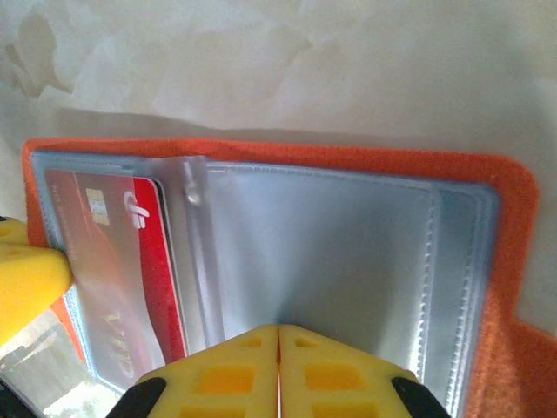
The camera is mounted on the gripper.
[INFO] pixel (32, 309) camera range (centimeters): 12
[INFO] pixel (137, 49) behind pixel (423, 205) (depth) (centimeters): 3
[INFO] pixel (117, 315) camera depth (centimeters): 12
[INFO] viewer distance to pixel (40, 101) (centimeters): 13
[INFO] pixel (476, 323) distance to camera (centimeters): 7
[INFO] pixel (258, 377) observed depth (centimeters): 7
